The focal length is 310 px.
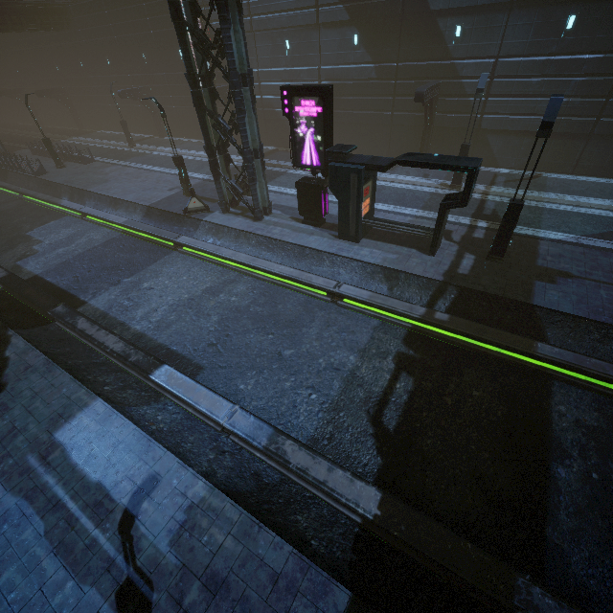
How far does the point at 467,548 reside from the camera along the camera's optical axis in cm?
608

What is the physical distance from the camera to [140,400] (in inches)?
382

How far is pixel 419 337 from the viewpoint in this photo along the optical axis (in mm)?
11320

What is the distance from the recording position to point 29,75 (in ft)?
143

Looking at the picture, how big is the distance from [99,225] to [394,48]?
23038mm

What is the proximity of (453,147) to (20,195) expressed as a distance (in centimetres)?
3503

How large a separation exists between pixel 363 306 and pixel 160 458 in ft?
28.2

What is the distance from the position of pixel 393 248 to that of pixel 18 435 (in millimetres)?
14417

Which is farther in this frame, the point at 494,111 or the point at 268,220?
the point at 494,111

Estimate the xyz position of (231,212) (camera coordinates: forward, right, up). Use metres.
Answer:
(18.36, -4.50, 5.65)

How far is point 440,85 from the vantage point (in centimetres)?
1997

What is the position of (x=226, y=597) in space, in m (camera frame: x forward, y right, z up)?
(5.50, -1.44, -5.22)

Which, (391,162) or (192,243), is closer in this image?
(391,162)

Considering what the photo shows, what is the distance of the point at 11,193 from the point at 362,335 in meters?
33.2

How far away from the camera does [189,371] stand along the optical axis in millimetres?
10828

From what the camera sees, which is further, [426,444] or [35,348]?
[35,348]

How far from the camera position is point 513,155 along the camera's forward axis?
20.3 m

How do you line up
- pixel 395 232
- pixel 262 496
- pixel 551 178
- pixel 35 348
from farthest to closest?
pixel 551 178 > pixel 395 232 > pixel 35 348 > pixel 262 496

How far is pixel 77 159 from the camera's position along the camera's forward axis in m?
29.2

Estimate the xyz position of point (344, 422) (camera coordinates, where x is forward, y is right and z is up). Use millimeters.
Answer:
(9000, 1111, -3417)

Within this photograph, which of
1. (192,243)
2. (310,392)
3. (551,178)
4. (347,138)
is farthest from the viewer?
(347,138)

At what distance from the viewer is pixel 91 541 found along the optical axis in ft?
20.6

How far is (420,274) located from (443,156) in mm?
4516
